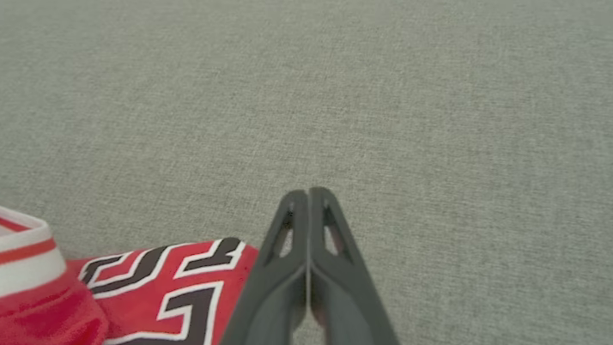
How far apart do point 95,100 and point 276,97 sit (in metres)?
0.121

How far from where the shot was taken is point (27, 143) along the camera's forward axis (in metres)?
0.252

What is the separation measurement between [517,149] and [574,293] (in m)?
0.074

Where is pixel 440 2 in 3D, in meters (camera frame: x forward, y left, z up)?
(0.324, -0.103, 0.131)

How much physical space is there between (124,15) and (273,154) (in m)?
0.230

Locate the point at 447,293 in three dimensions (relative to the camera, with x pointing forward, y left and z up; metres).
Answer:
(0.170, -0.056, -0.048)

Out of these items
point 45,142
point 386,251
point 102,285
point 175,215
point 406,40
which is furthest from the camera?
point 406,40

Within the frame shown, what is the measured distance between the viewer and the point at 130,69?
291 millimetres

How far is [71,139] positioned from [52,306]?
0.495 feet

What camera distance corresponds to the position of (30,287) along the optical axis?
0.124 meters

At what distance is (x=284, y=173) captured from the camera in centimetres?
21.5

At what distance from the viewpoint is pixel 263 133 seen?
235 mm

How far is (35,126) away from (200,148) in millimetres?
119

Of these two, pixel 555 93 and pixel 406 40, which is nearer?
pixel 555 93

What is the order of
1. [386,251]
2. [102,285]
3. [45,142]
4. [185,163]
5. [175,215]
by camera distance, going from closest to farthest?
[102,285]
[386,251]
[175,215]
[185,163]
[45,142]

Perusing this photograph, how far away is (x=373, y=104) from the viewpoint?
0.241 metres

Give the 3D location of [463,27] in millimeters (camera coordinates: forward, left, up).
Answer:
(288, -107, 99)

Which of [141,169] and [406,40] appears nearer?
[141,169]

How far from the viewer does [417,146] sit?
0.218 metres

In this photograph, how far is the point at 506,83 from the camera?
0.799 feet

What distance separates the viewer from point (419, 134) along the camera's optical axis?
0.224 meters

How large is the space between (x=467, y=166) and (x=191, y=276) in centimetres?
13.7

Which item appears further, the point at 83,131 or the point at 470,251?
the point at 83,131
